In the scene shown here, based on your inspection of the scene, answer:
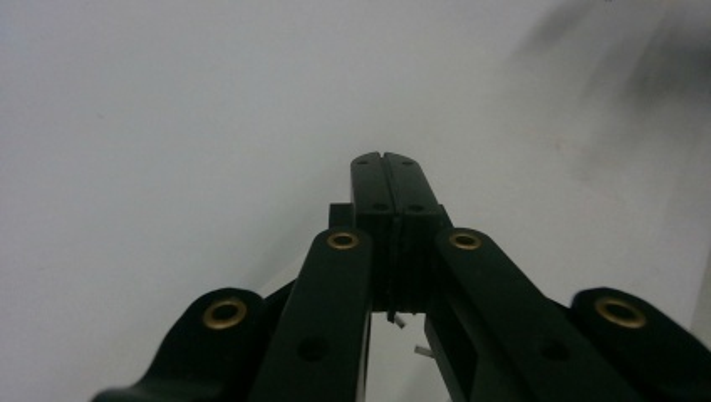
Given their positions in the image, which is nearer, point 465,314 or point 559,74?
point 465,314

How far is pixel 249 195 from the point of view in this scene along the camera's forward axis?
0.565 ft

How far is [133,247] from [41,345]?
1.80 inches

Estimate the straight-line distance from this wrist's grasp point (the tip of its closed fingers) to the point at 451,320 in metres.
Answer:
0.045

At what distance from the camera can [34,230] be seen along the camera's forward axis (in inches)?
6.16

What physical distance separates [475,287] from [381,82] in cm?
17.3

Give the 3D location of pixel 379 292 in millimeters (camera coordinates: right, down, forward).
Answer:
(6, 22, 88)

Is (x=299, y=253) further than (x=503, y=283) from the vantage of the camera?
Yes

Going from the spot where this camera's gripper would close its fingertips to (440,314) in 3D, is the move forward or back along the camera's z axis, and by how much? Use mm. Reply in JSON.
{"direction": "back", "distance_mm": 33}

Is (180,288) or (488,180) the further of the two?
(488,180)

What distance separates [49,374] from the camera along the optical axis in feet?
0.431

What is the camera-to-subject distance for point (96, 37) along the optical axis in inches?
8.51

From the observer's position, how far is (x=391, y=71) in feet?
0.722

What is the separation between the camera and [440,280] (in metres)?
0.075

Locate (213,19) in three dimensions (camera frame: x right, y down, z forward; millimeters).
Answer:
(-91, -117, 231)

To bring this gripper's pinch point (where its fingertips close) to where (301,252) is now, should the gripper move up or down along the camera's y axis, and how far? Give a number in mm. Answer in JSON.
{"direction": "down", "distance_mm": 20}

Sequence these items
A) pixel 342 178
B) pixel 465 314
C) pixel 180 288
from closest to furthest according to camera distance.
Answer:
pixel 465 314, pixel 180 288, pixel 342 178

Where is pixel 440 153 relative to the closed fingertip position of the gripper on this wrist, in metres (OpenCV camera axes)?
(0.035, -0.027, 0.081)

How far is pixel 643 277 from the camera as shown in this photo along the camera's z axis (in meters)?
0.167

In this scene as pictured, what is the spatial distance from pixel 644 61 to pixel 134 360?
1.100 feet

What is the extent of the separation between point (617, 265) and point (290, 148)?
0.549ft

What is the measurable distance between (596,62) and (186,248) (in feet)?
0.886

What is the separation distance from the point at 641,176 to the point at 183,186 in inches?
9.35

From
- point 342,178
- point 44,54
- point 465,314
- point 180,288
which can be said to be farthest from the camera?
point 44,54

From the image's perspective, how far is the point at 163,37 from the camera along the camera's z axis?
0.220 m

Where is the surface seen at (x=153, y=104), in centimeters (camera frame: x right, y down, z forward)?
(-10.9, -5.2, 19.5)

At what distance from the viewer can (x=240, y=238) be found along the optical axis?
162 millimetres
